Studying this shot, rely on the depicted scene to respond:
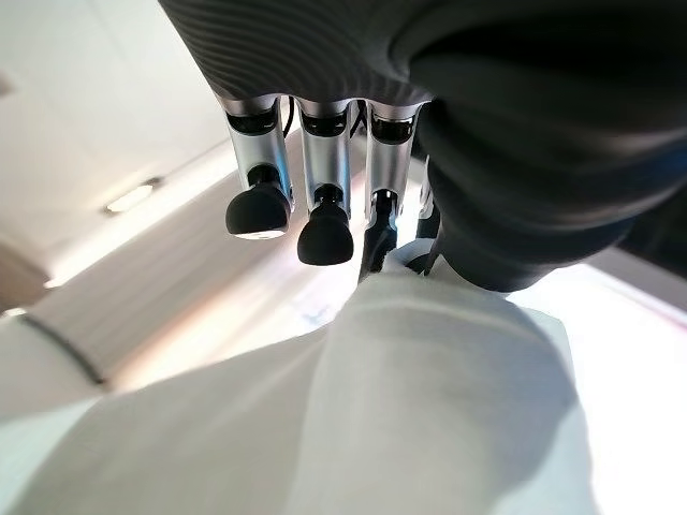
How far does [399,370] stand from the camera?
132 mm

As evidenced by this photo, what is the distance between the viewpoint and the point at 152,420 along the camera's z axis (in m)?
0.16

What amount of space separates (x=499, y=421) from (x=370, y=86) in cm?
11.5

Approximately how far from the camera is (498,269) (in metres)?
0.09

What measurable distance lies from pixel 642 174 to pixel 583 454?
0.11 meters

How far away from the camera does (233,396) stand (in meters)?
0.16

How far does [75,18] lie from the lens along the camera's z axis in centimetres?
135.2

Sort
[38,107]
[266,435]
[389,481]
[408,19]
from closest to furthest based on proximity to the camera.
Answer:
[408,19] < [389,481] < [266,435] < [38,107]

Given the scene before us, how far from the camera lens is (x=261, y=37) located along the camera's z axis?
0.06 meters

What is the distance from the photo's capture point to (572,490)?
11.1 cm

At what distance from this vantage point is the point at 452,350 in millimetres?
138

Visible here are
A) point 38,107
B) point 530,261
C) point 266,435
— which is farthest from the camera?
point 38,107

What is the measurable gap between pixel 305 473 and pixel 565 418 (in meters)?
0.10

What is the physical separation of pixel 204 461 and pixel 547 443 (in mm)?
134

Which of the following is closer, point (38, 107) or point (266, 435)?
point (266, 435)

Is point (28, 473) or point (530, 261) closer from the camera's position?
point (530, 261)

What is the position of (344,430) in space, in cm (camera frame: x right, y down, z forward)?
(-0.4, 5.9, 12.6)

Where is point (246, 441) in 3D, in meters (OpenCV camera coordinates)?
(-0.046, 0.071, 0.141)

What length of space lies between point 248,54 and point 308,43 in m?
0.02

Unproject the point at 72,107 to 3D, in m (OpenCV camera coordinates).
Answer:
(-1.323, -0.784, 1.534)

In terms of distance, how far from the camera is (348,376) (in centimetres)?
14.0

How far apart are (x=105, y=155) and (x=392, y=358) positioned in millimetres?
2196
